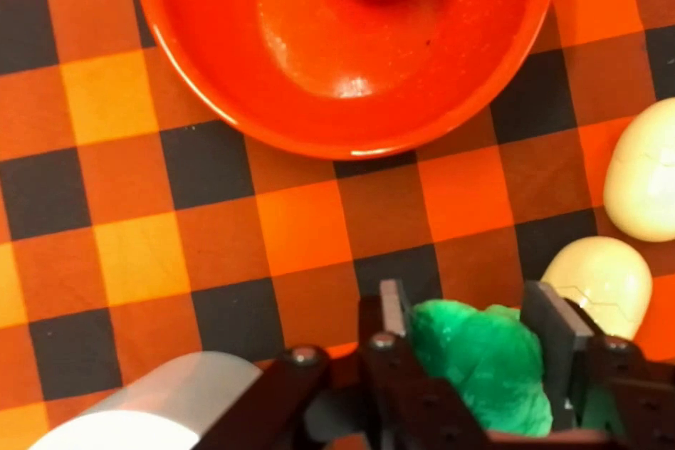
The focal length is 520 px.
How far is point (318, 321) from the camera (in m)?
0.255
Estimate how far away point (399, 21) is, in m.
0.252
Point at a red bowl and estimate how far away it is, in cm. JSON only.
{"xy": [345, 79], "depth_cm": 25.2}
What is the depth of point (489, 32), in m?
0.224
